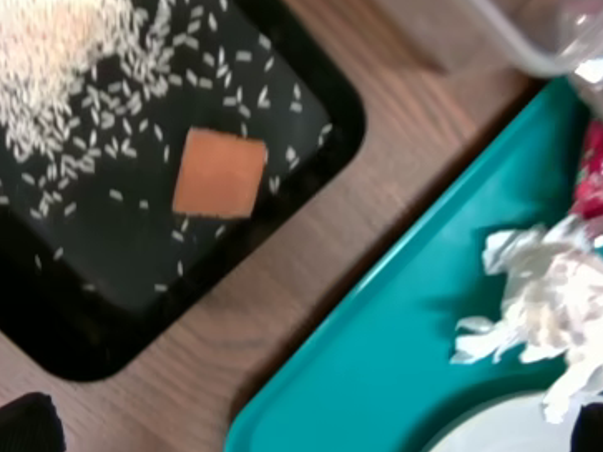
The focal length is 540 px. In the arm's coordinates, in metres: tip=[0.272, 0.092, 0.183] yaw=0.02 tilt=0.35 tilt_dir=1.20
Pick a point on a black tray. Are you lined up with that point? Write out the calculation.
Black tray: pixel (80, 308)
Spot straight below the gripper: (265, 247)
Offset right in the image ≈ -0.094 m
Offset up in the image ≈ -0.030 m
Image right, in the arm's axes = (cos(yaw), sin(yaw)) = (cos(0.02), sin(0.02)) = (1.000, 0.020)
Image up, in the arm's axes = (-sin(yaw), cos(yaw)) = (-0.020, 1.000)
Move = offset right × image right + offset up × image up = -0.094 × (1.000, 0.020) + (-0.030) × (-0.020, 1.000) = (-0.093, -0.032) m
Goal = tip + move = (0.272, 0.092) + (-0.093, -0.032) = (0.179, 0.060) m
Distance to move = √((-0.093)² + (-0.032)²) = 0.098 m
Lined up (within 0.02 m)? 0.098 ≥ 0.02, so no
